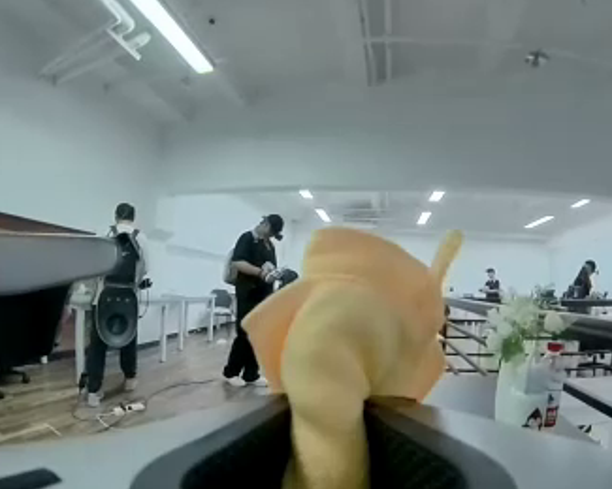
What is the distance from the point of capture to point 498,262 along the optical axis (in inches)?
175.56

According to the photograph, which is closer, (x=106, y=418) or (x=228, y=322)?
(x=106, y=418)

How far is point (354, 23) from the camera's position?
2103 mm

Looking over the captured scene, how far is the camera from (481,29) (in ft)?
6.552

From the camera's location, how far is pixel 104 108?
2726 mm

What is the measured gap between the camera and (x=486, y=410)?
60.1cm

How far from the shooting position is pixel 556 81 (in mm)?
2224

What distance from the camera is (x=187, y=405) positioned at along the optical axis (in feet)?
6.676

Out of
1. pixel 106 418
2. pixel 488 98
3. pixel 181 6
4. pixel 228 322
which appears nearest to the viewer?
pixel 106 418

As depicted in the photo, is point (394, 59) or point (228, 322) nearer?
point (394, 59)

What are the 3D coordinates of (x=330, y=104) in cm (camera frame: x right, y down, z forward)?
(25.9, -158.2, 301.0)

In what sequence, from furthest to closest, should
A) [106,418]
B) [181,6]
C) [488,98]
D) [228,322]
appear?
[228,322] > [488,98] > [181,6] > [106,418]

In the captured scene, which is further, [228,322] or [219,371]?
[228,322]

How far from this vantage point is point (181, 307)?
12.424 ft

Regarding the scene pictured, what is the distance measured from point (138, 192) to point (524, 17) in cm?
454.9

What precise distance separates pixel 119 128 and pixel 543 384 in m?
4.064

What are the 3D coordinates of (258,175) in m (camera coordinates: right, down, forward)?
(-0.539, -0.782, 3.179)

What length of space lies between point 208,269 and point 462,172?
158.25 inches

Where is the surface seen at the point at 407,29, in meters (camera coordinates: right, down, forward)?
(0.915, -2.035, 2.199)

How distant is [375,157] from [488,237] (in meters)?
3.175

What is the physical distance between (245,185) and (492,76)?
304.5 cm

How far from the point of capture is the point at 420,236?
5.012m

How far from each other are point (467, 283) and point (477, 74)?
3.467m
